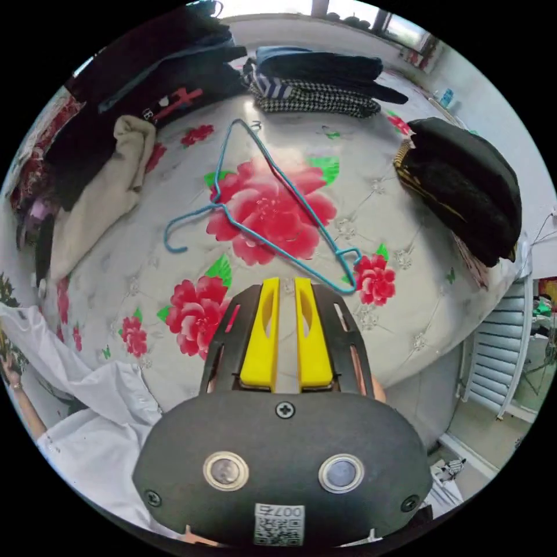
nearer of pixel (181, 168) and pixel (395, 394): Pixel (395, 394).
nearer of pixel (253, 368) and pixel (165, 196): Pixel (253, 368).
distance camera to pixel (343, 172): 22.6 centimeters.
measured depth of pixel (261, 195): 22.4 centimeters.
distance camera to pixel (281, 185): 22.4 centimeters.
straight-line distance pixel (281, 185) to pixel (165, 196): 21.0 centimeters.
